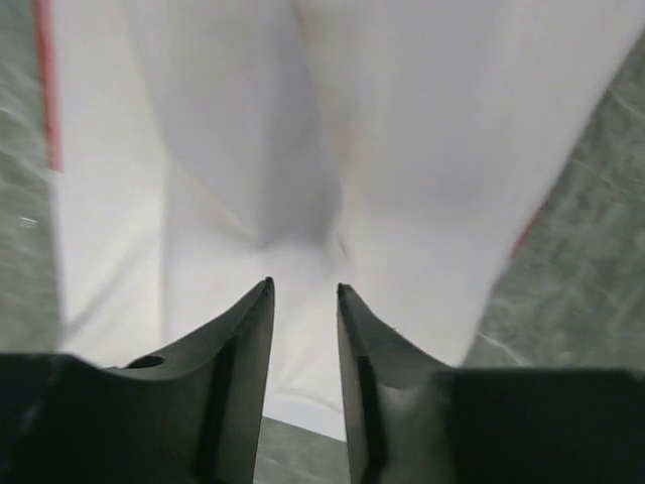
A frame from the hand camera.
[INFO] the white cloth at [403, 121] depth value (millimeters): 176
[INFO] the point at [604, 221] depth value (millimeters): 200
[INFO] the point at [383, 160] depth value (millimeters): 186
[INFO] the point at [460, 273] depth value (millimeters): 219
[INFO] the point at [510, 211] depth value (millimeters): 198
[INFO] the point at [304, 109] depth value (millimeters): 174
